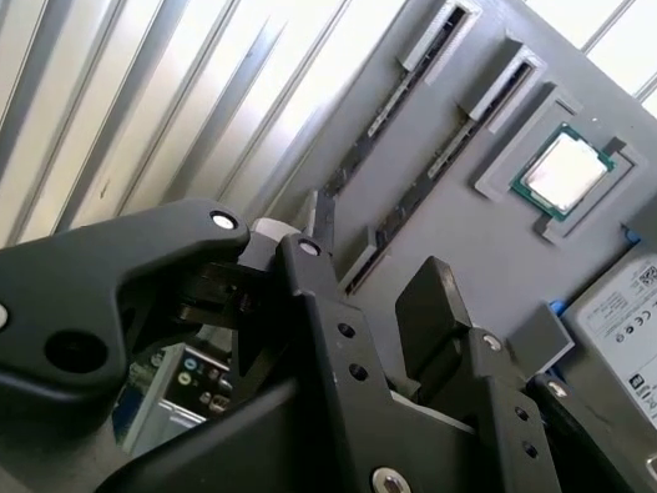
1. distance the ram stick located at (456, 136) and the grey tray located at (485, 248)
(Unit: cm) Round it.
7 cm
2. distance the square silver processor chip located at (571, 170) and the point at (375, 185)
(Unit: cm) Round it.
10 cm
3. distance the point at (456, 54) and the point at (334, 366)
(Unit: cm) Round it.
19 cm
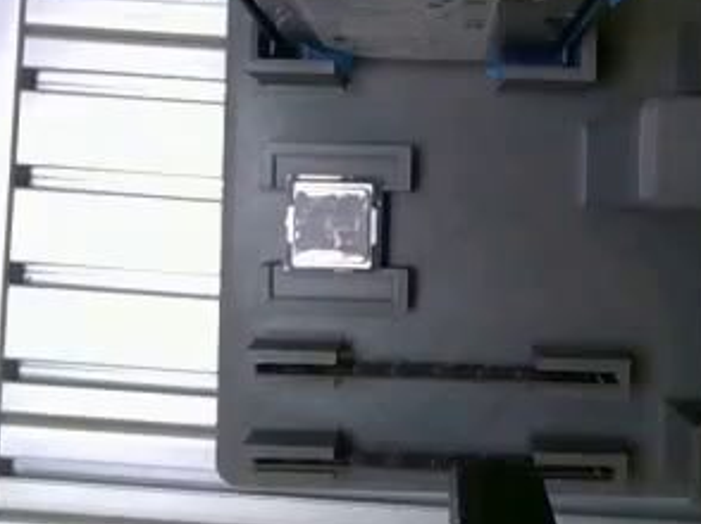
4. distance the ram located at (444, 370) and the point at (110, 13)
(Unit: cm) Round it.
20 cm
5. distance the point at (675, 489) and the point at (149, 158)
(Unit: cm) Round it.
25 cm
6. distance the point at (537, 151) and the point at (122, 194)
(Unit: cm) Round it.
17 cm
